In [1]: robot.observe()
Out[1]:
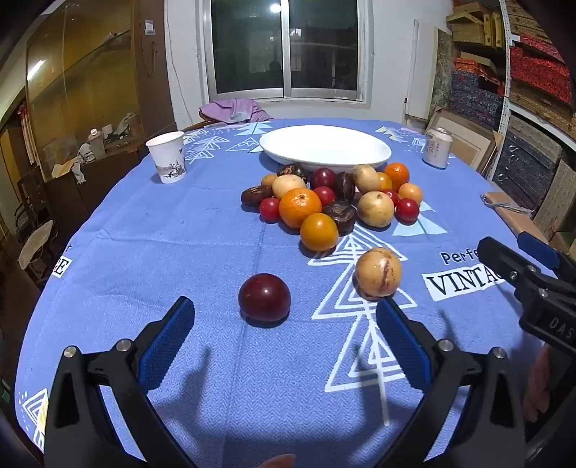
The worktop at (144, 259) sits 21 centimeters from the camera.
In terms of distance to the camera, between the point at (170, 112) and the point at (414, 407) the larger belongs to the point at (170, 112).
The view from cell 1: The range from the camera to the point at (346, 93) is 133 centimeters.
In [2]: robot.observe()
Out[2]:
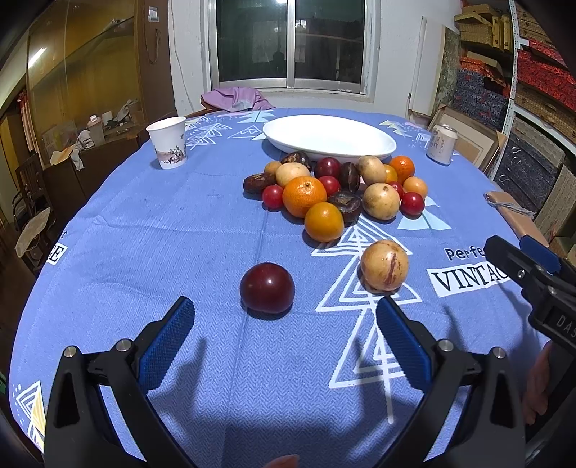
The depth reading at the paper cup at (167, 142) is 31 centimeters.
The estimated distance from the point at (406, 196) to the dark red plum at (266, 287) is 21 centimeters.
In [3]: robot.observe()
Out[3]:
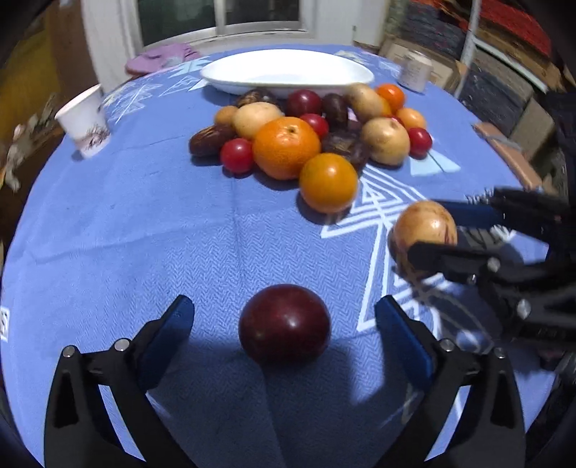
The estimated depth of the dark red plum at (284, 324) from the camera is 8 centimeters.
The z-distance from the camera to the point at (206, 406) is 8 centimeters.
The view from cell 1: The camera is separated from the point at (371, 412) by 10 centimeters.
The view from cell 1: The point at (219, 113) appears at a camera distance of 106 centimeters.
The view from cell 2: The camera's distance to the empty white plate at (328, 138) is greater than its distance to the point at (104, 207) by 17 centimeters.
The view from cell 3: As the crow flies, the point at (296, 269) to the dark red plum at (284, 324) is 5 centimeters.
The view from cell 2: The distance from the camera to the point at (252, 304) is 15 centimeters.
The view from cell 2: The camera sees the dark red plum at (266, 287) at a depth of 14 centimeters.
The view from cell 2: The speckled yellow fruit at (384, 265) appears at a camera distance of 16 centimeters.
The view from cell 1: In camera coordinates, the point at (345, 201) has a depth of 28 centimeters.
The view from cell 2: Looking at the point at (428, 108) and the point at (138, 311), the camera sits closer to the point at (138, 311).
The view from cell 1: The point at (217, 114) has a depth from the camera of 106 centimeters.
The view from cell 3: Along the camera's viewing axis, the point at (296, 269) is 12 centimeters out.
